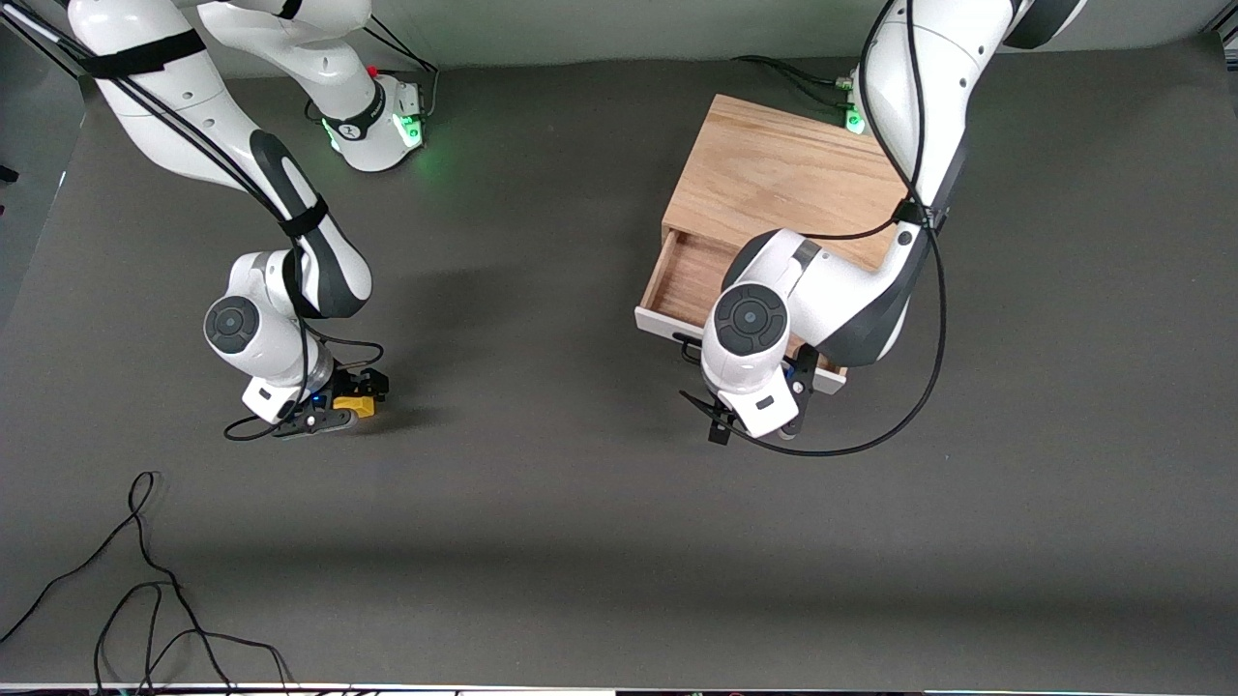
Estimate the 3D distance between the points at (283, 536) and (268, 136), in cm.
63.6
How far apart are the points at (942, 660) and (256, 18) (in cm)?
138.2
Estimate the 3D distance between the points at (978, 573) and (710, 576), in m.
0.405
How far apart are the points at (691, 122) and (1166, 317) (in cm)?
91.1
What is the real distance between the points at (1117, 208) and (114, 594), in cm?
185.0
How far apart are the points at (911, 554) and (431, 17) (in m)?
1.307
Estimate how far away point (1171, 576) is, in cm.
94.4
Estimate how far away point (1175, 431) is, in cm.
101.6
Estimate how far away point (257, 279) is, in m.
0.801
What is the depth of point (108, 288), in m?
1.204
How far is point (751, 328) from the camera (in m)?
0.592
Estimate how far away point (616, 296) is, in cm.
115.2
